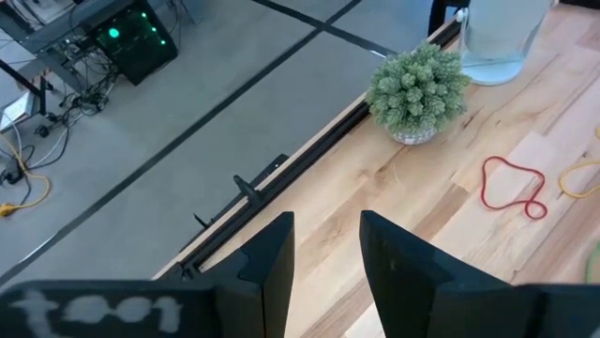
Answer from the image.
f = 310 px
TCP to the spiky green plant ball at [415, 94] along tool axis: 32.2 cm
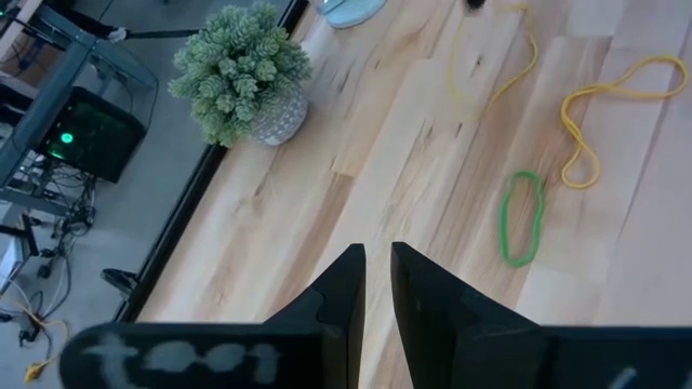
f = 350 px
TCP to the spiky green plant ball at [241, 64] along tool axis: 26.9 cm
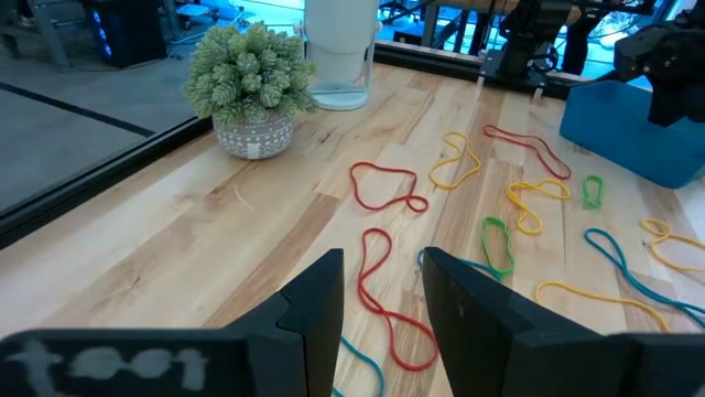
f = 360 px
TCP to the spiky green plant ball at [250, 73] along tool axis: 27.7 cm
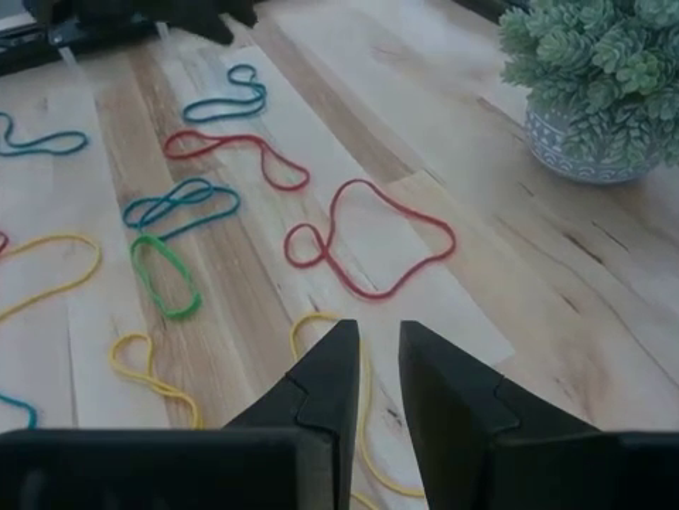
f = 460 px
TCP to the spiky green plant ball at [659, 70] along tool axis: 13.4 cm
